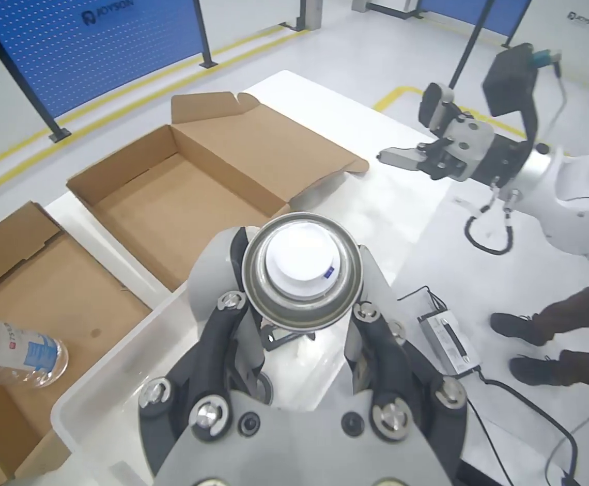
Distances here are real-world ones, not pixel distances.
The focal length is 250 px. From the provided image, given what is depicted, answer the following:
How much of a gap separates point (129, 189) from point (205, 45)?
2.638m

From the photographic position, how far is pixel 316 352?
35.1 cm

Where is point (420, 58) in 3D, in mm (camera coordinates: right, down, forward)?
(1443, -2117, 2732)

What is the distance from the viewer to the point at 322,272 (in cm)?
9.2

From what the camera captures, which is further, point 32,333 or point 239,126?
point 239,126

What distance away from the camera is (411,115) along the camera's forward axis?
207.8cm

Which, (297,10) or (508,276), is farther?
(297,10)

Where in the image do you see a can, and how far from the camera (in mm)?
(298, 261), 93 mm

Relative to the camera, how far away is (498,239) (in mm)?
1378

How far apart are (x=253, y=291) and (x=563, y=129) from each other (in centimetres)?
345.5

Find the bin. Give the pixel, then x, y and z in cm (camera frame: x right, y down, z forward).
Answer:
[105,373], at (-19.8, 13.6, 24.8)

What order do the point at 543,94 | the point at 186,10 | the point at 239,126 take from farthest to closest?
the point at 543,94, the point at 186,10, the point at 239,126

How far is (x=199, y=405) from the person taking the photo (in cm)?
6.1

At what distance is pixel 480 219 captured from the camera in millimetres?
1462

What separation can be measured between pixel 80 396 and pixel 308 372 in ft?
0.843

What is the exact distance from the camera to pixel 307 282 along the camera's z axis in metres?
0.093

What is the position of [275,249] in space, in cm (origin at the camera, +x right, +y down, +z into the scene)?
(-0.7, 0.3, 9.5)

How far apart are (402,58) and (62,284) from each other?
3529mm

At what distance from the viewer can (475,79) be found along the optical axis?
2518mm
